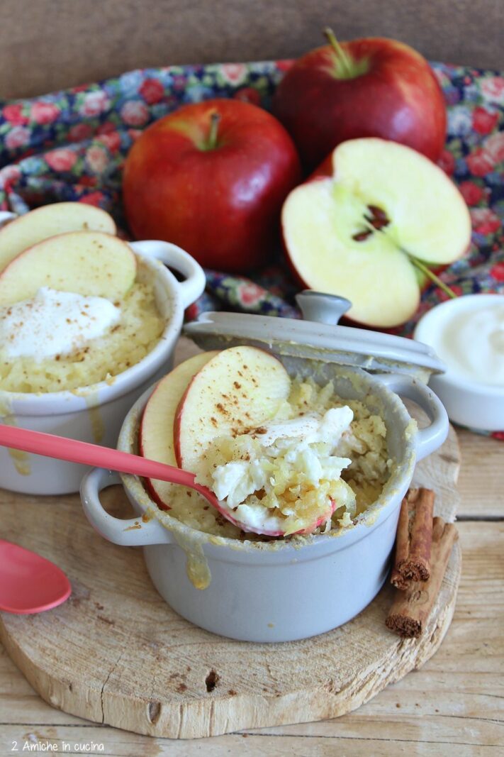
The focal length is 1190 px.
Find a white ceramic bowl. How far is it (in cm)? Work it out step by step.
Pixel: (278, 566)
Edge pixels: (157, 587), (447, 430)
Span in pixels = √((447 − 157)² + (587 − 430)²) = 330 px
Real span ≈ 10.6 cm
Depth = focal length × real span ÷ span in pixels = 1190 × 10.6 ÷ 330 = 38.2 cm
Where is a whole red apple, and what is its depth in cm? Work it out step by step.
Pixel: (212, 182)
Edge pixels: (124, 194), (300, 169)
Span in pixels = √((300 − 124)² + (194 − 169)²) = 178 px
Real span ≈ 8.1 cm
Depth = focal length × real span ÷ span in pixels = 1190 × 8.1 ÷ 178 = 54.2 cm
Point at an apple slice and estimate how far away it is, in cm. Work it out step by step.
Pixel: (376, 228)
Edge pixels: (301, 282), (446, 177)
Span in pixels = √((446 − 301)² + (282 − 177)²) = 179 px
Real span ≈ 8.1 cm
Depth = focal length × real span ÷ span in pixels = 1190 × 8.1 ÷ 179 = 53.8 cm
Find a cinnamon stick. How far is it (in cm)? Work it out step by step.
Pixel: (426, 590)
Edge pixels: (400, 634), (451, 523)
Span in pixels = √((451 − 400)² + (634 − 523)²) = 122 px
Real span ≈ 4.1 cm
Depth = focal length × real span ÷ span in pixels = 1190 × 4.1 ÷ 122 = 40.0 cm
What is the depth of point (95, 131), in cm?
61.9
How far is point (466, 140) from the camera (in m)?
0.619
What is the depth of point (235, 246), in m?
0.547
